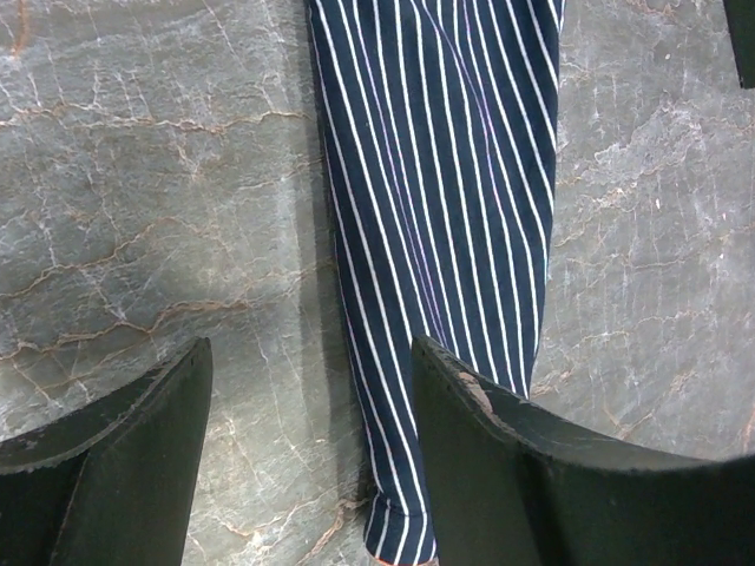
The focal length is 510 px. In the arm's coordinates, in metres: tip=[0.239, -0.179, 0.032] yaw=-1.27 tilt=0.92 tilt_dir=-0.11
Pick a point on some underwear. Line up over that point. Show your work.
Underwear: pixel (445, 201)
Going straight down, the gripper lands at: (276, 336)
Offset right in the image ≈ 0.064 m
Offset up in the image ≈ 0.046 m
Image right, in the arm's axes = (cos(yaw), sin(yaw)) = (cos(-1.27), sin(-1.27)) = (0.296, -0.955)
Image up, in the arm's axes = (-sin(yaw), cos(yaw)) = (0.955, 0.296)
Move = offset right × image right + offset up × image up = 0.064 × (0.296, -0.955) + 0.046 × (0.955, 0.296) = (0.063, -0.048) m
Goal = tip + move = (0.239, -0.179) + (0.063, -0.048) = (0.302, -0.227) m
Length of the move = √(0.063² + (-0.048)²) = 0.079 m
Lined up to begin with (within 0.02 m)? 0.079 ≥ 0.02, so no
